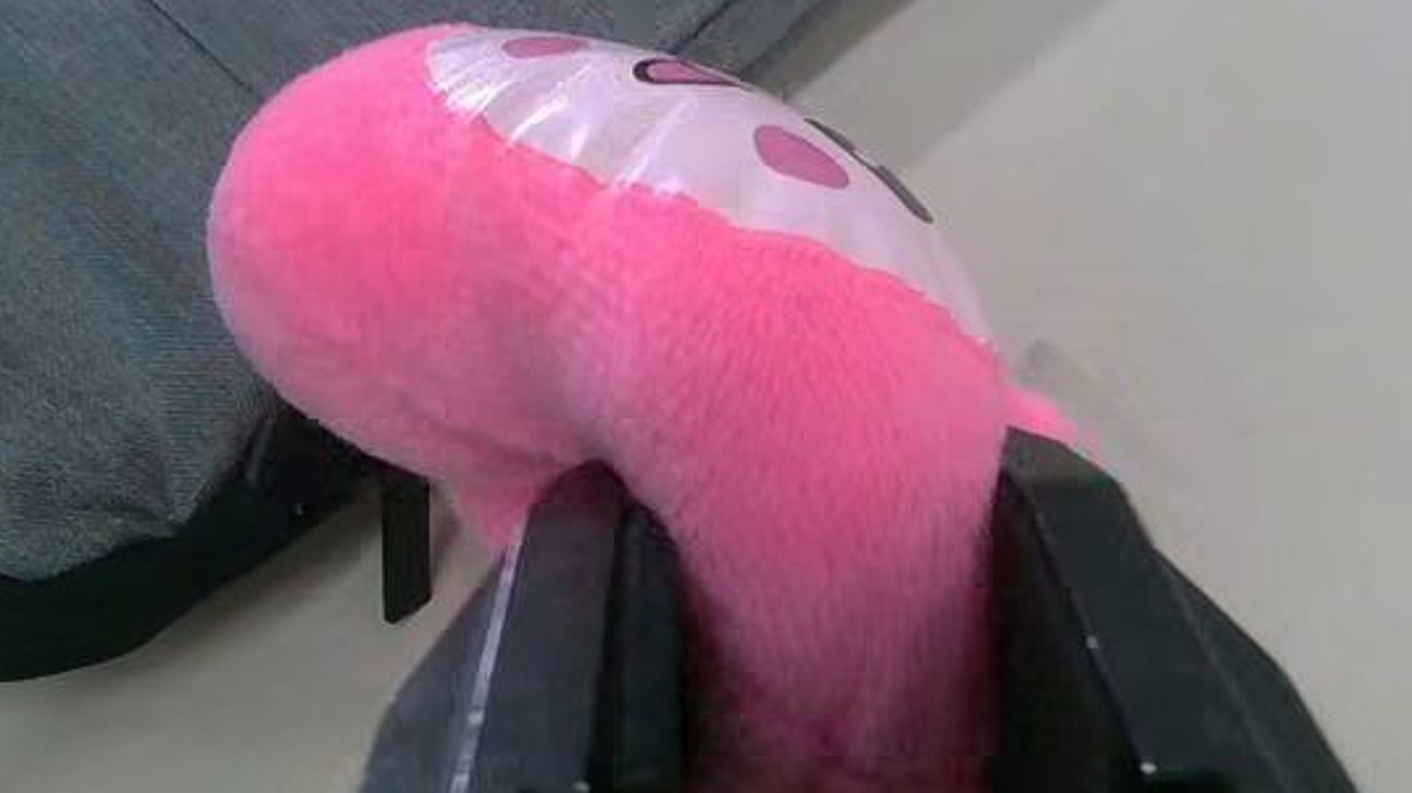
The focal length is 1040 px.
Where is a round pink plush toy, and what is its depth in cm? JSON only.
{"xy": [520, 256], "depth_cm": 7.9}
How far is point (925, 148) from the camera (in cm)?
19.4
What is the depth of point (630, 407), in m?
0.07
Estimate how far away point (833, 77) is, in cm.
20.2
